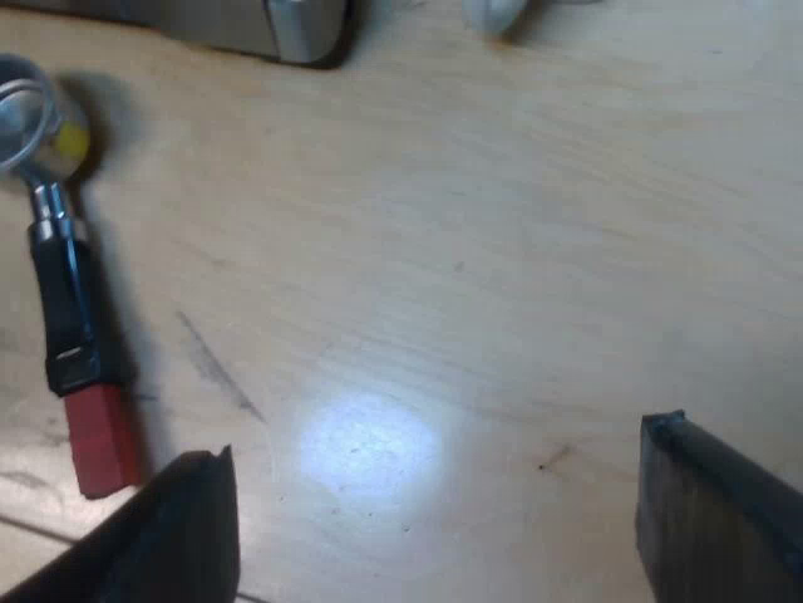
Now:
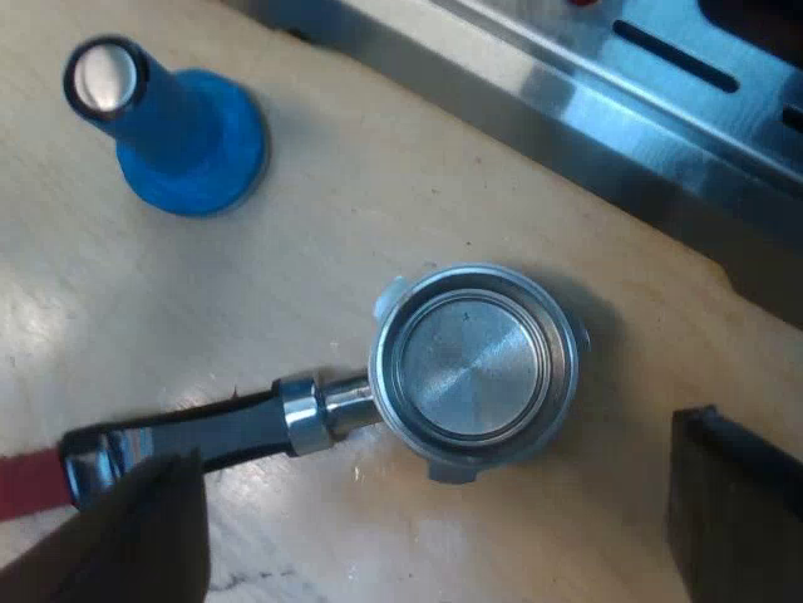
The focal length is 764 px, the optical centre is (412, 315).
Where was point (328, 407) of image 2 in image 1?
out of view
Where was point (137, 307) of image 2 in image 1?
out of view
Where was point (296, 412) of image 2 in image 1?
out of view
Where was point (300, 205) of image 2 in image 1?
out of view
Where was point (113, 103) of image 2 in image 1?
out of view
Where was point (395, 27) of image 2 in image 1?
out of view
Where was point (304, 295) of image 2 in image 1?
out of view
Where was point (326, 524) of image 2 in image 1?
out of view
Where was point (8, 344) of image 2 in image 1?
out of view
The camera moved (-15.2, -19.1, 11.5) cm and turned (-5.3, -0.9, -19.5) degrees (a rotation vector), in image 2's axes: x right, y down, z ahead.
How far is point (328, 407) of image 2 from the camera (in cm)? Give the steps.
Match in image 1: out of view, so can't triangulate
Depth by eye ≈ 23.5 cm
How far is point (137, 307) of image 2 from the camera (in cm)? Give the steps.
Match in image 1: out of view, so can't triangulate
Depth by eye ≈ 26.8 cm
